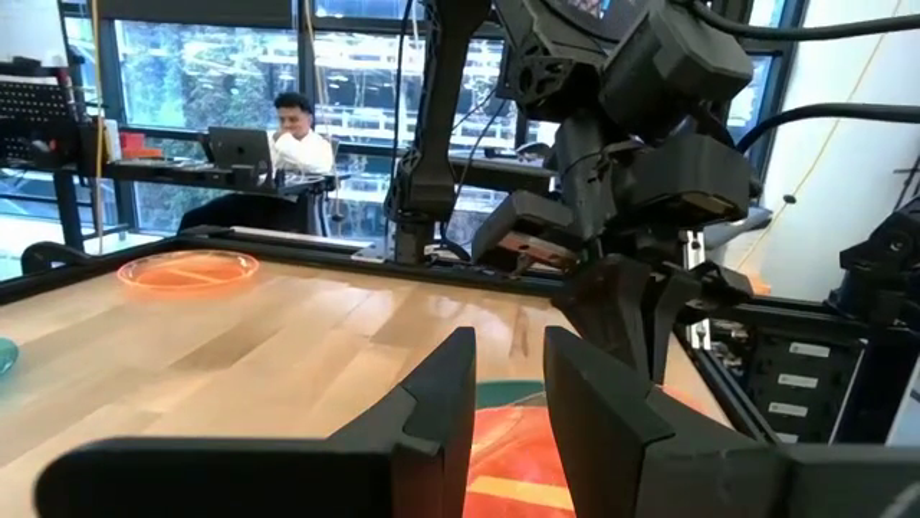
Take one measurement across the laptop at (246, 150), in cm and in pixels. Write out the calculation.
Physical span ≈ 26.6 cm
Edges: (211, 147), (269, 152)
Span in pixels = √((269 - 211)² + (152 - 147)²) = 58 px
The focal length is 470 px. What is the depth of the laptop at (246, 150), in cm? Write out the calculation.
Distance from the camera = focal length · physical span / span in pixels = 470 · 26.6 / 58 = 215.6 cm
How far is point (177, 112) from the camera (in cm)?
325.5
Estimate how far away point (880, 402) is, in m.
1.272
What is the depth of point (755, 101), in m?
2.708
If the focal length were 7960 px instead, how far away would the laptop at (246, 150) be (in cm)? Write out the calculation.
Distance from the camera = focal length · physical span / span in pixels = 7960 · 26.6 / 58 = 3650.6 cm
